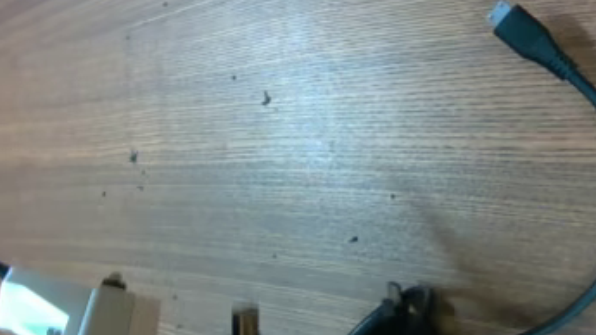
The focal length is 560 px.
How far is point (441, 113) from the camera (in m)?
0.291
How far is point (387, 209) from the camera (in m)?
0.314
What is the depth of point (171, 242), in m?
0.415
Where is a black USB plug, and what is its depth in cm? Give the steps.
Pixel: (522, 31)
Opposite edges: (493, 8), (572, 72)
Size in pixels = sqrt((572 - 493)^2 + (72 - 8)^2) = 102 px
Physical size ≈ 4.8 cm
Distance from the camera = focal length * physical size / size in pixels = 560 * 4.8 / 102 = 26.4 cm
